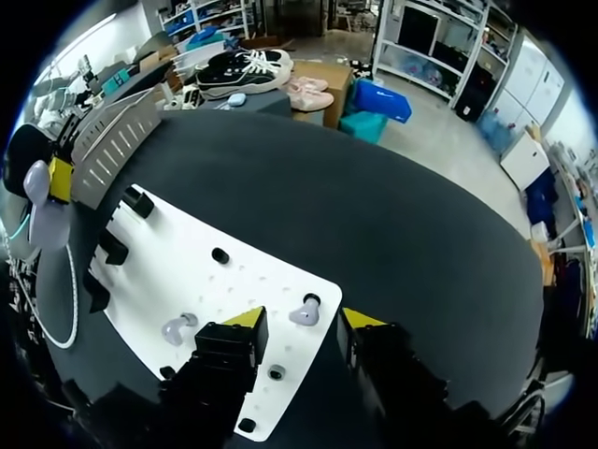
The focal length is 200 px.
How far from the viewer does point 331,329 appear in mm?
139

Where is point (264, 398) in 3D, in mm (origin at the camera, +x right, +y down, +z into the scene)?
(-29, 125, 111)

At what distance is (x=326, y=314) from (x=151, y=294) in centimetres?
16.1

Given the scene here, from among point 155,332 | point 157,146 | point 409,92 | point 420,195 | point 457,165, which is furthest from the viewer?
point 409,92

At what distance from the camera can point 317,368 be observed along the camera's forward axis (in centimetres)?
12.7

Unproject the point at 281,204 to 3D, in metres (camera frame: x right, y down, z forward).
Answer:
(-0.020, -0.029, 0.183)

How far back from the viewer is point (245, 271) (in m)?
0.151

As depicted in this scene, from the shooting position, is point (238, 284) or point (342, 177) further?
point (342, 177)

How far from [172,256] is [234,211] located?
0.075 meters

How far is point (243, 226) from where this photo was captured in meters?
0.174

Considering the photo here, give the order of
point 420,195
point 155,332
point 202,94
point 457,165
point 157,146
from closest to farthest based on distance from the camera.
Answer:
1. point 155,332
2. point 420,195
3. point 157,146
4. point 202,94
5. point 457,165

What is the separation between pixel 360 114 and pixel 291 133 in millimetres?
932

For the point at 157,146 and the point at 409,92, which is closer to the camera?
the point at 157,146

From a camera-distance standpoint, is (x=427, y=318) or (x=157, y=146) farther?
(x=157, y=146)

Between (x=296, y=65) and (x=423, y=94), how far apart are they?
2.049 meters

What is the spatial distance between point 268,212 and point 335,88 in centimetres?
84.1

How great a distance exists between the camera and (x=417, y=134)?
1.356 m

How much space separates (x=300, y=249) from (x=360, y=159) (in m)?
0.125

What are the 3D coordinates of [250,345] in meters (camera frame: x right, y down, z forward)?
(-0.022, 0.047, 0.072)

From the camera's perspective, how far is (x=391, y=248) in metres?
0.165

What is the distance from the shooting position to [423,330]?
135mm

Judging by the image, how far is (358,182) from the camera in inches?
7.58

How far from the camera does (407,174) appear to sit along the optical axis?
199mm
